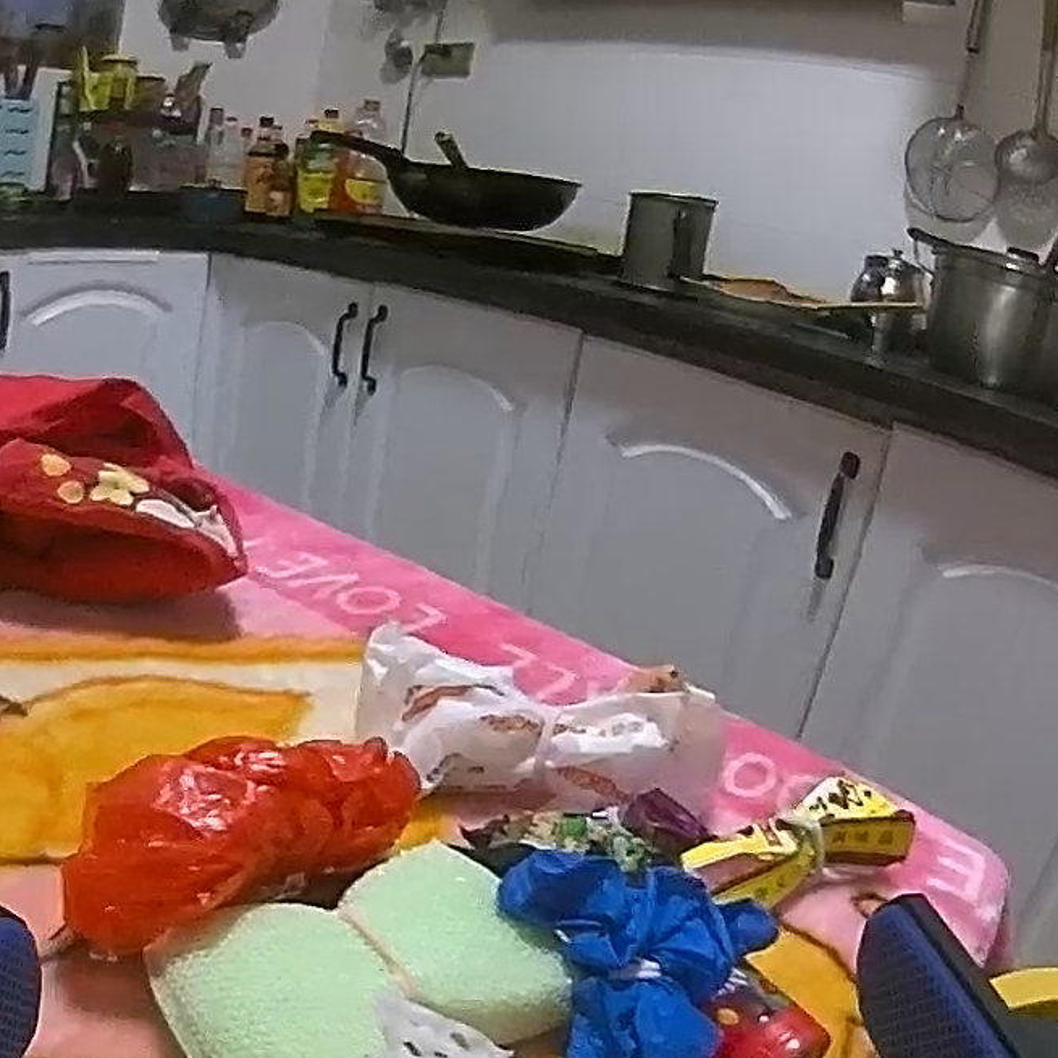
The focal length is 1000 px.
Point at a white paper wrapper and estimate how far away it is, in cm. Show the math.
Pixel: (532, 722)
Edges: (359, 697), (717, 768)
Size in the image = √((717 - 359)² + (768 - 697)²) = 365 px
Actual size ≈ 15.2 cm
Distance from the camera = focal length · actual size / size in the image = 1000 · 15.2 / 365 = 41.6 cm
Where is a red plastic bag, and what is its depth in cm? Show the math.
Pixel: (235, 827)
Edges: (203, 743), (259, 896)
Size in the image = √((259 - 203)² + (896 - 743)²) = 163 px
Actual size ≈ 4.9 cm
Distance from the camera = focal length · actual size / size in the image = 1000 · 4.9 / 163 = 30.1 cm
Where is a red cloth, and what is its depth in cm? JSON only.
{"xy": [33, 503], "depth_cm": 47.1}
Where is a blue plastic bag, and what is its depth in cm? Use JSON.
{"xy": [624, 953], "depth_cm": 28.2}
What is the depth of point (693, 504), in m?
1.039
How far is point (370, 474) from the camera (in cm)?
142.9
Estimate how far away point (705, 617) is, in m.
1.054
